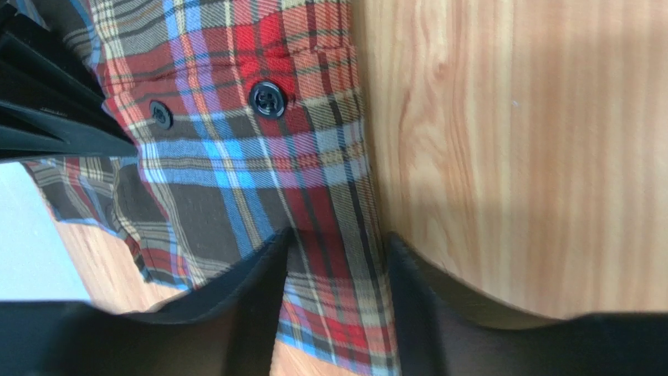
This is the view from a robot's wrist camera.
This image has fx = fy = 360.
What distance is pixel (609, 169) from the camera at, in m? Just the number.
0.094

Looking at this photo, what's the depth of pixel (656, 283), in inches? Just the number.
3.8

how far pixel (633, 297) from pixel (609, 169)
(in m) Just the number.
0.040

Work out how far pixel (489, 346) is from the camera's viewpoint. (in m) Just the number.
0.048

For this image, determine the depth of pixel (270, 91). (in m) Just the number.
0.124

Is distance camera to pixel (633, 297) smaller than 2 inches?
no

